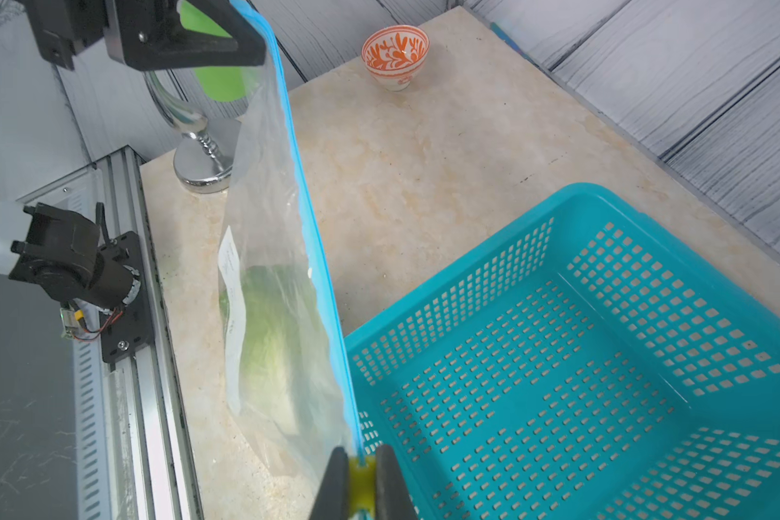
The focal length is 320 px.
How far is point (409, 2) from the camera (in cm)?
65.4
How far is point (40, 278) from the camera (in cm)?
36.9
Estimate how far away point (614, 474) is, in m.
0.297
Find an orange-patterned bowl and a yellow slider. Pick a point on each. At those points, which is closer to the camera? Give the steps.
Orange-patterned bowl: pixel (395, 56), depth ≈ 54.5 cm
Yellow slider: pixel (360, 480), depth ≈ 8.6 cm
Compare the depths: 8.6 < 54.5
Closer to the camera: yellow slider
